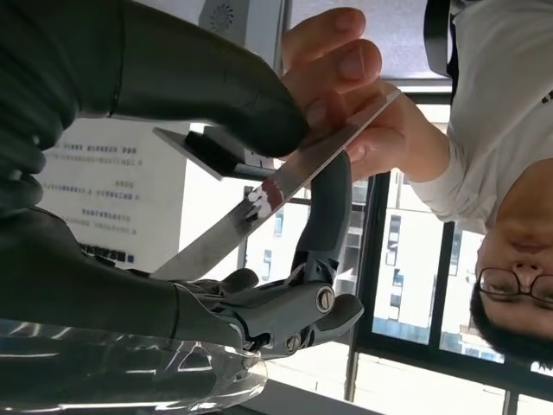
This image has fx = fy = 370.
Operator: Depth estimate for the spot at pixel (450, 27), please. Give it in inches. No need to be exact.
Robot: Around 33 inches
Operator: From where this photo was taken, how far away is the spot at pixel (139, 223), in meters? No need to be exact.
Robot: Around 3.26 meters
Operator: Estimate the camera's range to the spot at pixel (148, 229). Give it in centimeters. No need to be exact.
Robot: Around 322 centimeters
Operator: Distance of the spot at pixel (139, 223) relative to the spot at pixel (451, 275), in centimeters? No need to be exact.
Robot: Around 283 centimeters
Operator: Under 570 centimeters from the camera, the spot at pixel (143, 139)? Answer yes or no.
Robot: Yes
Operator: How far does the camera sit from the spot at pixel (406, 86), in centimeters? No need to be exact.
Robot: Around 323 centimeters
